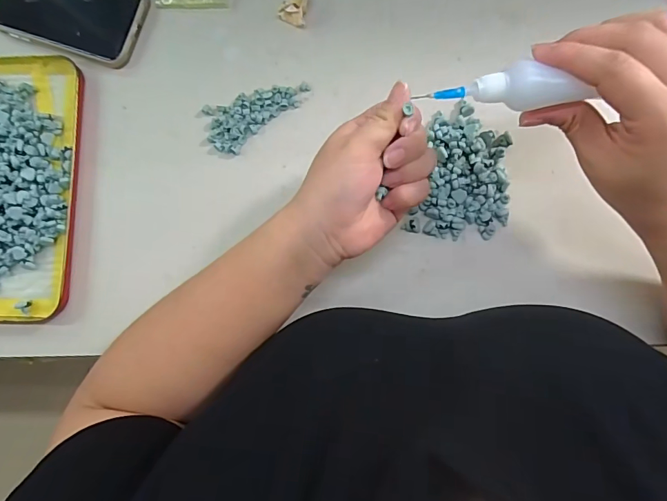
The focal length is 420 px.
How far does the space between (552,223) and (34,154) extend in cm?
45.3

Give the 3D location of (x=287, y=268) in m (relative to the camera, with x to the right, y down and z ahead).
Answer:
(-0.031, 0.012, 0.281)

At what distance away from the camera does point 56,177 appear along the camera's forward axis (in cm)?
38.1

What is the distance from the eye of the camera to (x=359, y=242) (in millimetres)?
285

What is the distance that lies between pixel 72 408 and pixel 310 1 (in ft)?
1.225

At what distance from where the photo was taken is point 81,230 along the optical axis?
1.255ft

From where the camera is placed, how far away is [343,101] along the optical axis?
0.364 meters

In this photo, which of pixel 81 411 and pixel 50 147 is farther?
pixel 50 147

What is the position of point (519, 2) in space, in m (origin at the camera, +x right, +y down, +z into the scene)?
(0.153, -0.205, 0.340)

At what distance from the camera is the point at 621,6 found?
33.2cm

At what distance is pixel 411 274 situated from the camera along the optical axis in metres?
0.345

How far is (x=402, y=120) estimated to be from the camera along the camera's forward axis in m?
0.267

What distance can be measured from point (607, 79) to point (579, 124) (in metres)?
0.035

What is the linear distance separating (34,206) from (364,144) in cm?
30.7

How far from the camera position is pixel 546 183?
0.338 metres

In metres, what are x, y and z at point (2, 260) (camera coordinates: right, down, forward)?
(-0.300, 0.008, 0.384)

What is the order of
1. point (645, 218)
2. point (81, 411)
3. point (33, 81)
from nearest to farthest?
point (645, 218)
point (81, 411)
point (33, 81)

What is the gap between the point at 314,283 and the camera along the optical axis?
30.1 cm

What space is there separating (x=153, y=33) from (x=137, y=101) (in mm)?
66

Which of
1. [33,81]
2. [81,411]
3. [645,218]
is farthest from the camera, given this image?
[33,81]

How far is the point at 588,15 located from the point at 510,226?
0.179m

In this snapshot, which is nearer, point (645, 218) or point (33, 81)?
point (645, 218)
